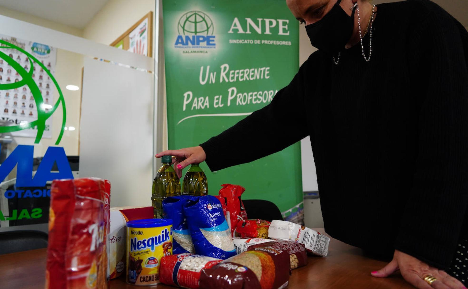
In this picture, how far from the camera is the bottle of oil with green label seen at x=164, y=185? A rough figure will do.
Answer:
124 centimetres
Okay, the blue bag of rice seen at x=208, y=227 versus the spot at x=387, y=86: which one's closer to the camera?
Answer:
the blue bag of rice seen at x=208, y=227
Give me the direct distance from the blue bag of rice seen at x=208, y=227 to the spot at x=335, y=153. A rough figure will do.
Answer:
51 centimetres
